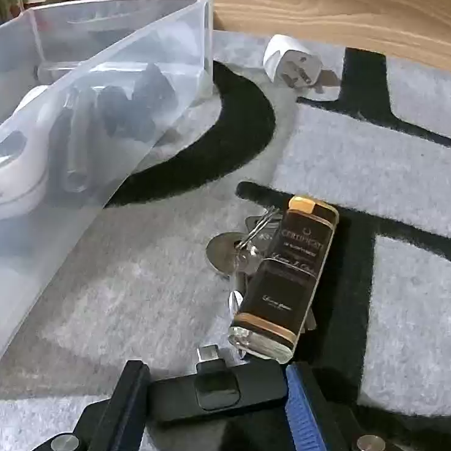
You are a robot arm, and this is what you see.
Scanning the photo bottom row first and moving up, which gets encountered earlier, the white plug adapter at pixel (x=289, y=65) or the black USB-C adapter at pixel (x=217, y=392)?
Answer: the black USB-C adapter
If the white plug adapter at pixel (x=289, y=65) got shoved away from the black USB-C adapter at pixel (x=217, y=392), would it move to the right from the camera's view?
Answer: yes
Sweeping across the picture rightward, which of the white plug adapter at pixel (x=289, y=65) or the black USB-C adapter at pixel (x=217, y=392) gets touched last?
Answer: the white plug adapter
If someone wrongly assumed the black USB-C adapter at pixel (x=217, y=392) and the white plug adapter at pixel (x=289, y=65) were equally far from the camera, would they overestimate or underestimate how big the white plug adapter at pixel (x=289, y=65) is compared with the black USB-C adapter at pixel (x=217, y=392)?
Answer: underestimate
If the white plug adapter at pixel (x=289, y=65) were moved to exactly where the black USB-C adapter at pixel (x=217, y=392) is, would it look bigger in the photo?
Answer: yes
